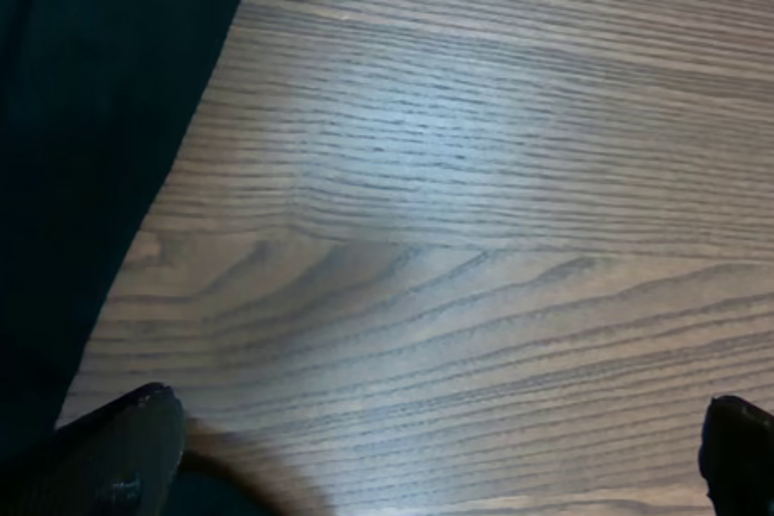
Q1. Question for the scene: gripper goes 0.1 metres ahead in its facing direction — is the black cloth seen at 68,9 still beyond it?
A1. Yes.

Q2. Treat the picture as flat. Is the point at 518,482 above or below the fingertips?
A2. Below.

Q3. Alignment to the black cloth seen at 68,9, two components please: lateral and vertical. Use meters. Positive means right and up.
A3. [-0.125, +0.056]

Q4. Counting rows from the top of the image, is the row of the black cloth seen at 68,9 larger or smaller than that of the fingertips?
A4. Smaller.

